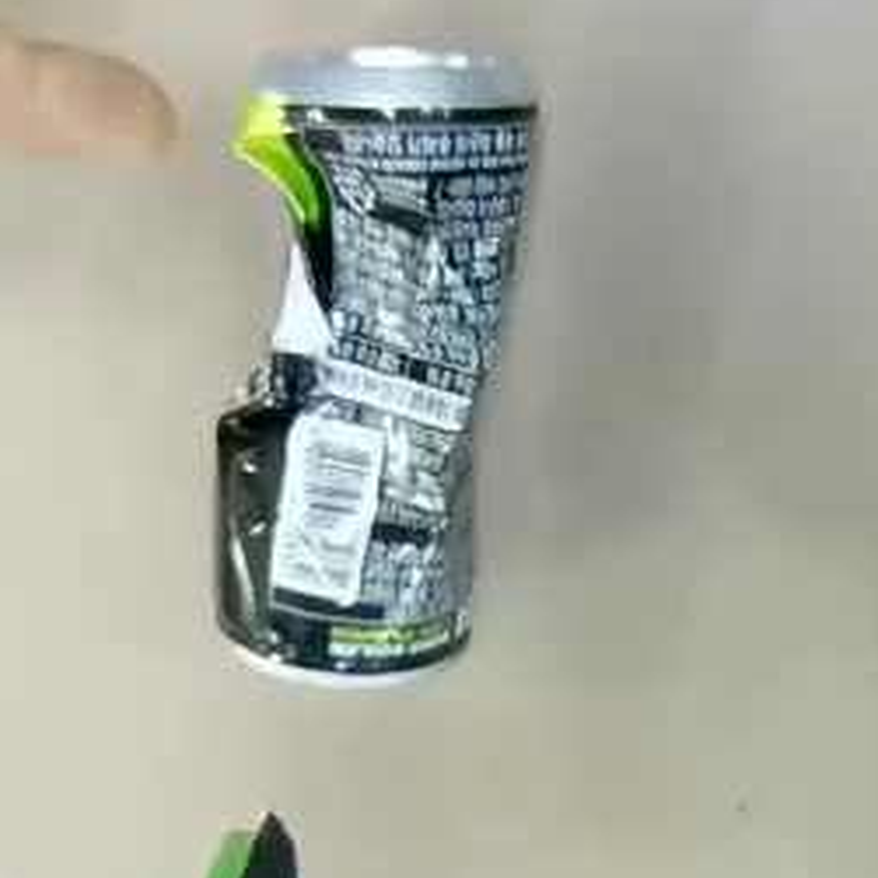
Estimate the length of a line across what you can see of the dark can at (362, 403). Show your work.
Actual span ≈ 11.2 cm
Endpoints: (337, 681), (395, 47)
Span in pixels = √((395 − 337)² + (681 − 47)²) = 637 px
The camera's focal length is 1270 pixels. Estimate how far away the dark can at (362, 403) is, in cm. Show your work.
Depth = focal length × actual span / span in pixels = 1270 × 11.2 / 637 = 22.3 cm
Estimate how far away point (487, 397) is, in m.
0.26
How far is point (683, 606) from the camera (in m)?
0.27
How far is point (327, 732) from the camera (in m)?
0.30
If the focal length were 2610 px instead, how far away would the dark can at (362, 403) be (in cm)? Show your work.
Depth = focal length × actual span / span in pixels = 2610 × 11.2 / 637 = 45.9 cm
